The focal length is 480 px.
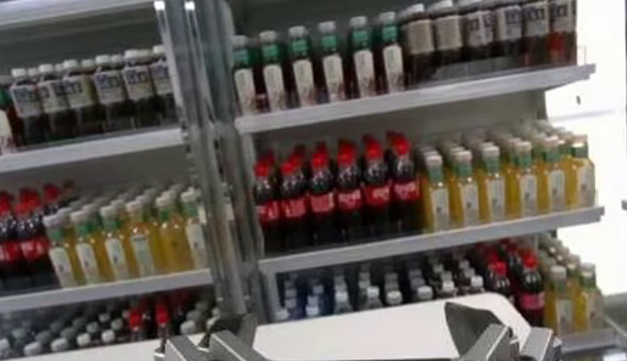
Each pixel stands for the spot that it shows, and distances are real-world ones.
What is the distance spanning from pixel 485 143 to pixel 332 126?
0.47 meters

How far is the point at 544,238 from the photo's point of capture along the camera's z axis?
52.80 inches

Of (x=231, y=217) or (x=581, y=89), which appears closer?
(x=231, y=217)

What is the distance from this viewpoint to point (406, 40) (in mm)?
1168

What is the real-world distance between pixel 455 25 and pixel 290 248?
676 millimetres

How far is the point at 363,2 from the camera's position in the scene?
1418 millimetres

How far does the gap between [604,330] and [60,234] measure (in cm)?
141.1

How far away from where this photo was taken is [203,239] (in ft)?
3.97

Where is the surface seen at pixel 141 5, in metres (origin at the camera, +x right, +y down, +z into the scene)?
(-0.403, -0.411, 1.177)

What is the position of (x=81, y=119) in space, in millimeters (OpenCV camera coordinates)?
(-576, -149, 1231)

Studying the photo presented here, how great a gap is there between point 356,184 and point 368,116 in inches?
13.58

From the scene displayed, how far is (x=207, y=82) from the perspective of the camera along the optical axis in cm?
105.7

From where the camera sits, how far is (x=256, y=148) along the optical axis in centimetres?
146.0

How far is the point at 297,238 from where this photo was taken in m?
1.20

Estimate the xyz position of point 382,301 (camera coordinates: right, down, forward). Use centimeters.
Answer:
(18.3, 32.1, 123.1)

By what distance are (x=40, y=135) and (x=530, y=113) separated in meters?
1.38

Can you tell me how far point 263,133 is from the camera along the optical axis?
1449mm

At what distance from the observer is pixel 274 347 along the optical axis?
608 millimetres

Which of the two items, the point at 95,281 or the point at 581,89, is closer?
the point at 95,281

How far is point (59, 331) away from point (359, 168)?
98.5 cm

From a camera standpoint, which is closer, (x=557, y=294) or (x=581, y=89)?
(x=557, y=294)
